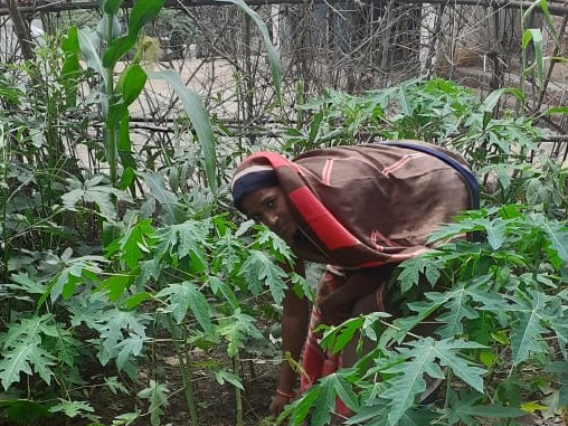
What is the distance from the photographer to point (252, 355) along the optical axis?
3.38 metres

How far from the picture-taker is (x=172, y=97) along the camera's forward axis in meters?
4.47

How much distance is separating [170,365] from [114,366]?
11.5 inches

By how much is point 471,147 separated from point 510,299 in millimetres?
1591

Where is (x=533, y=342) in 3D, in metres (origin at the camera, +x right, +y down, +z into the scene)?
(0.52, 0.27, 1.69)

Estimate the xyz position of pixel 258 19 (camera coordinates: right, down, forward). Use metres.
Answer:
(-0.08, -0.62, 2.65)

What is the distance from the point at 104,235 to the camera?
2745 millimetres

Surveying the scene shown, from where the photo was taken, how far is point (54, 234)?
3.26 m

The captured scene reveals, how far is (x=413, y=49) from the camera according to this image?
4627mm

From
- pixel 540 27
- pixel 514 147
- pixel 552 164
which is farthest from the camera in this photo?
pixel 540 27

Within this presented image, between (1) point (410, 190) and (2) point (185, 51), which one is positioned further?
(2) point (185, 51)

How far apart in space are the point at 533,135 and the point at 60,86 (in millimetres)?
1961

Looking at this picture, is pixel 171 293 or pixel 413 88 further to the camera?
pixel 413 88

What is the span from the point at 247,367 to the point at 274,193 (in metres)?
1.17

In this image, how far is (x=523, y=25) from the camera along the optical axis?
3.72 m

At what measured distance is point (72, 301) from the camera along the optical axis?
9.59 ft

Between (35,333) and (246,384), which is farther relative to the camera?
(246,384)

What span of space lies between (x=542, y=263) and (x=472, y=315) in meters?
0.88

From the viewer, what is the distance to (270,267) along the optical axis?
208 cm

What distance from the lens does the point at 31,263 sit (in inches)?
124

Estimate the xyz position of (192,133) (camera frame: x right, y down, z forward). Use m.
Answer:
(-0.42, -0.37, 3.84)

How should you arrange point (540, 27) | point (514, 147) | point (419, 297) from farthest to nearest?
1. point (540, 27)
2. point (514, 147)
3. point (419, 297)

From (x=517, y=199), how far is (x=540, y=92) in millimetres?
1276
